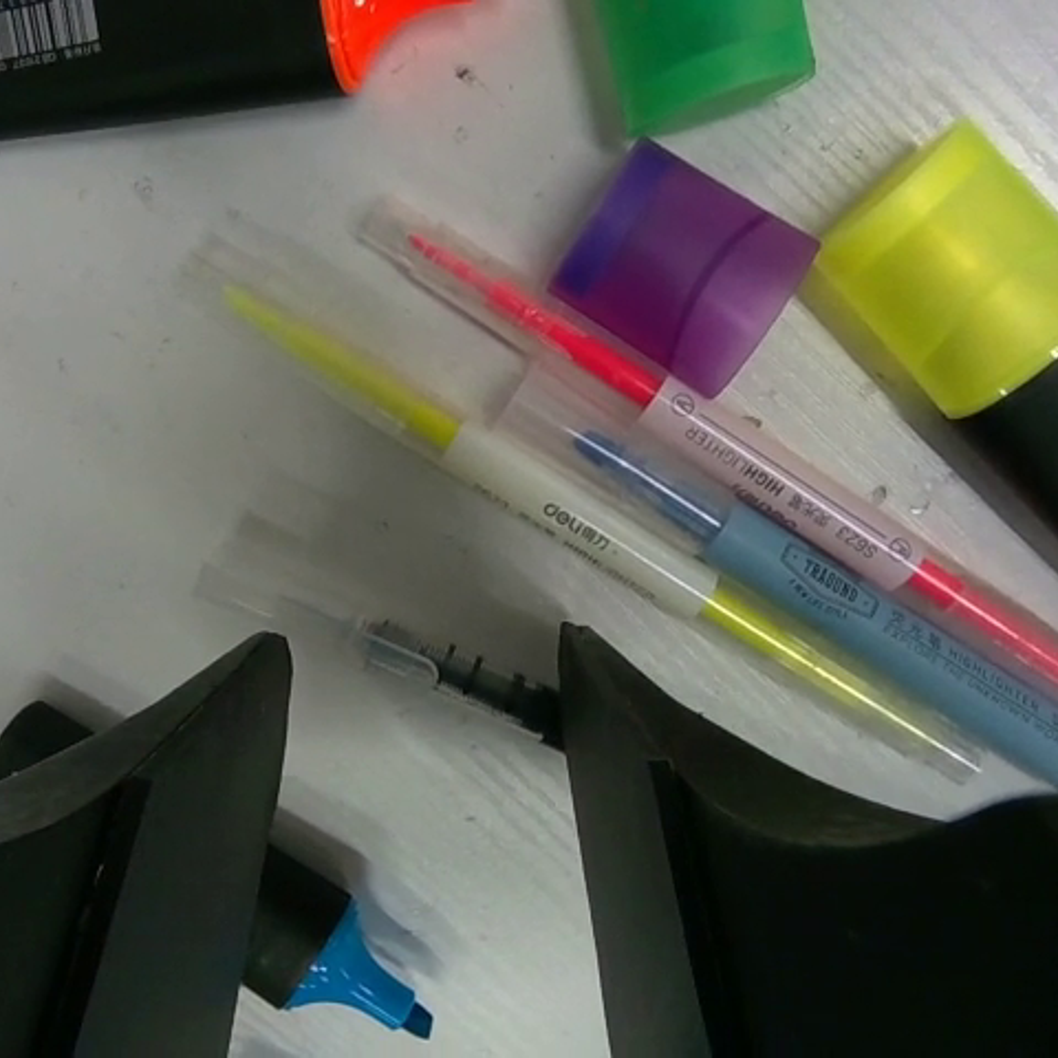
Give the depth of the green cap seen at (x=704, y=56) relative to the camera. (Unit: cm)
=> ~11.4 cm
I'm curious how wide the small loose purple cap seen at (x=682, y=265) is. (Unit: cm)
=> ~3.0 cm
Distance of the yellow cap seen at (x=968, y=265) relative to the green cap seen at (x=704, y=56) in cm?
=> ~4.5 cm
